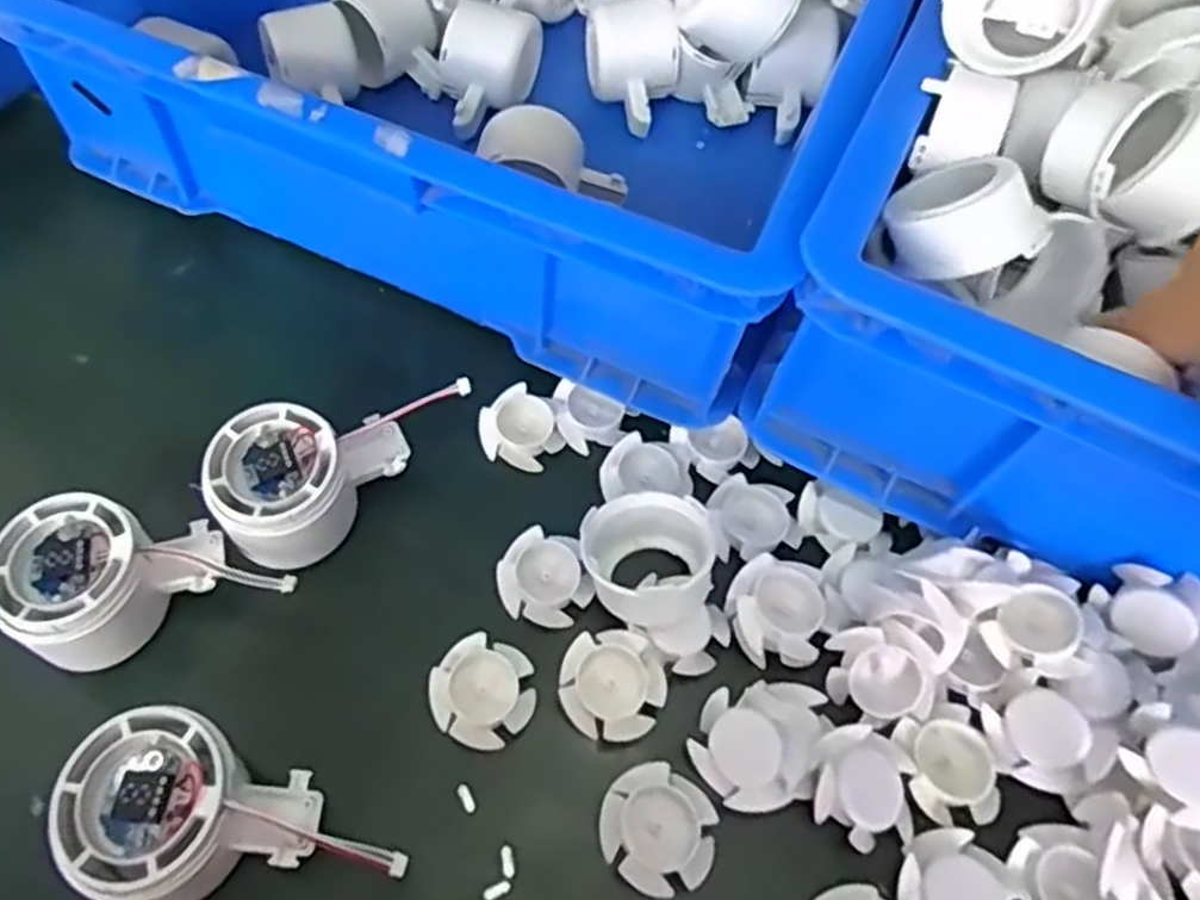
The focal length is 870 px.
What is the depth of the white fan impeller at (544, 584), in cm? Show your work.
Edges: (540, 527), (540, 627)
Actual size ≈ 4.3 cm
Size in pixels = 627 - 527 = 100 px
Distance from the camera = focal length * actual size / size in pixels = 870 * 4.3 / 100 = 37.4 cm
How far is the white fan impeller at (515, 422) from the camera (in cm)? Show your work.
Edges: (520, 383), (520, 471)
Actual size ≈ 4.2 cm
Size in pixels = 471 - 383 = 88 px
Distance from the camera = focal length * actual size / size in pixels = 870 * 4.2 / 88 = 41.5 cm
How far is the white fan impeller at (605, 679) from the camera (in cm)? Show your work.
Edges: (612, 629), (612, 743)
Actual size ≈ 4.6 cm
Size in pixels = 743 - 629 = 114 px
Distance from the camera = focal length * actual size / size in pixels = 870 * 4.6 / 114 = 35.1 cm
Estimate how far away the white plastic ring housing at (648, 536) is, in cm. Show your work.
Edges: (648, 492), (648, 631)
Actual size ≈ 5.8 cm
Size in pixels = 631 - 492 = 139 px
Distance from the camera = focal length * actual size / size in pixels = 870 * 5.8 / 139 = 36.3 cm
